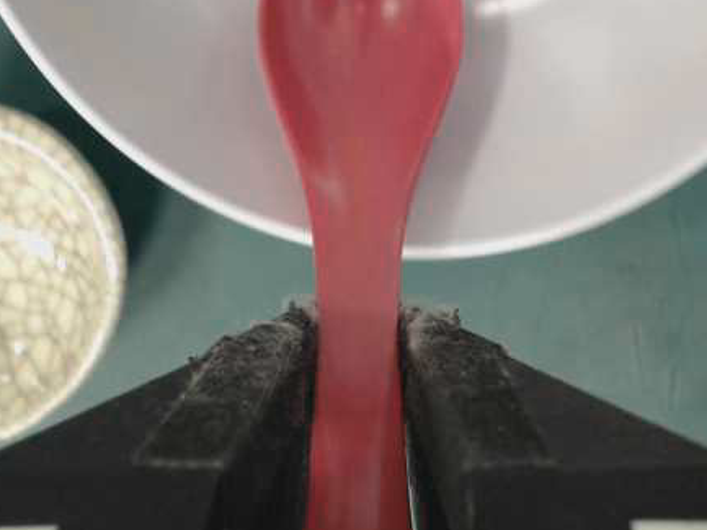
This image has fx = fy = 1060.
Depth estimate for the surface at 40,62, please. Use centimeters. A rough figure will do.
18
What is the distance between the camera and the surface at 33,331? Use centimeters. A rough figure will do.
27
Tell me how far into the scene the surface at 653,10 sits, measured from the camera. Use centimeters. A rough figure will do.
20
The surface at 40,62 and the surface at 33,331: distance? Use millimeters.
106
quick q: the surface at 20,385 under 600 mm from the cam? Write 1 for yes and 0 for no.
1
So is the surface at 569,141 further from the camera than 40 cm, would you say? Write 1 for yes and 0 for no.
0
